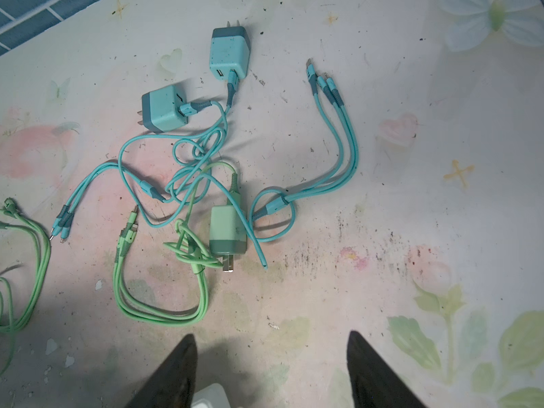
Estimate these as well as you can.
Is the surface at [290, 52] nearer than 63 centimeters to the camera or not? Yep.
Is the surface at [277, 57] nearer than 14 centimeters to the camera or not? Nope.
Is the surface at [245, 234] nearer than 30 centimeters to the camera or not? Yep.
Is the surface at [351, 354] nearer than 20 centimeters to the camera or not? Yep.
Is the surface at [20, 96] nearer than 66 centimeters to the camera or not? Yep.
Is the surface at [318, 375] nearer than 10 centimeters to the camera or not? Nope.
depth from camera for the surface at [380, 296]
Use cm. 21.9
Report the point-to-point distance between the surface at [245, 234] and the surface at [20, 96]. Use cm. 44.2
